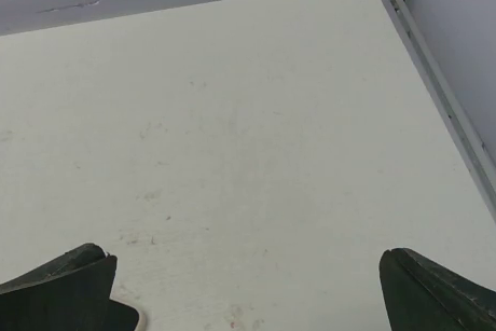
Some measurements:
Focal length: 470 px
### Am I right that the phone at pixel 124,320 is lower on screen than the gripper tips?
Yes.

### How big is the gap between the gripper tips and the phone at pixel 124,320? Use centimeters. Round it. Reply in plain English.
About 29 cm from the phone at pixel 124,320.

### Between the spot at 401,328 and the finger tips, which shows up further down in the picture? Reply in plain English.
In the picture, the spot at 401,328 appears further down.

